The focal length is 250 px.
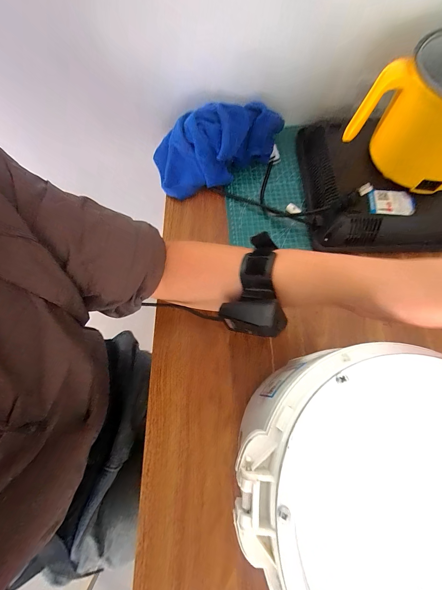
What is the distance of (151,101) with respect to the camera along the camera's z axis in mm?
599

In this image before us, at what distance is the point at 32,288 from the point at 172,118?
60.4cm

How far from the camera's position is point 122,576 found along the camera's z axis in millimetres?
865

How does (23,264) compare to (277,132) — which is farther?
(277,132)

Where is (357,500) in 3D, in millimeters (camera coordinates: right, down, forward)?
(86, 129, 154)

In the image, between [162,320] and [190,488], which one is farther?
[162,320]

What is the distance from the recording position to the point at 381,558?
0.146 m

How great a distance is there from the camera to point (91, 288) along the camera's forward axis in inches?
10.57

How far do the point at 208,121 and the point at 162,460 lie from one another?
1.643 ft

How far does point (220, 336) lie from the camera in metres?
0.363

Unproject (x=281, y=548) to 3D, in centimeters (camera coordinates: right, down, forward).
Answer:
(3.3, 13.6, 13.2)

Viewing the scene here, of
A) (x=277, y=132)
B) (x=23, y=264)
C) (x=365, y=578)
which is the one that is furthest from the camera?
(x=277, y=132)

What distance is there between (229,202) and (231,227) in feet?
0.180

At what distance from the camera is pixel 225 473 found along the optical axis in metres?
0.303

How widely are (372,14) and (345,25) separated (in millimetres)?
46

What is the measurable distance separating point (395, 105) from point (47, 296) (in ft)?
1.581

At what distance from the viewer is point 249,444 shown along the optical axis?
0.164 m

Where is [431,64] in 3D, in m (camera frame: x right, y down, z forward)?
(0.297, -0.324, 0.345)

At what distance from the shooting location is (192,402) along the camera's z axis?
0.338 meters

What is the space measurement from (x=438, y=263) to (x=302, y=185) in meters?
0.335

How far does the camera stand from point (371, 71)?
47.3cm

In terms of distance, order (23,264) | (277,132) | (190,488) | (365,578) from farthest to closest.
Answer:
(277,132) → (190,488) → (23,264) → (365,578)

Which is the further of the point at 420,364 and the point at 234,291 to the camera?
the point at 234,291
